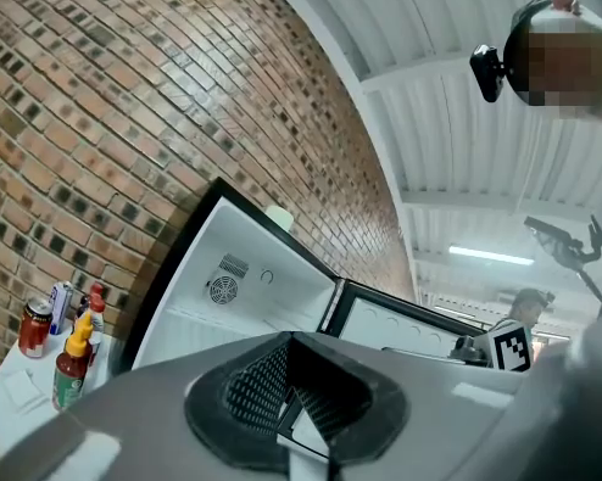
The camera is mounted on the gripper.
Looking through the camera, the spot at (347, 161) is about 1.12 meters away.
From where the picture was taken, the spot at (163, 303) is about 0.21 meters away.
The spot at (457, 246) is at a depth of 2.08 meters.
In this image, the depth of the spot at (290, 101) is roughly 0.73 meters.
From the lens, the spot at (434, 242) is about 2.99 meters away.
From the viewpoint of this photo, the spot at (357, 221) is 1.31 meters away.
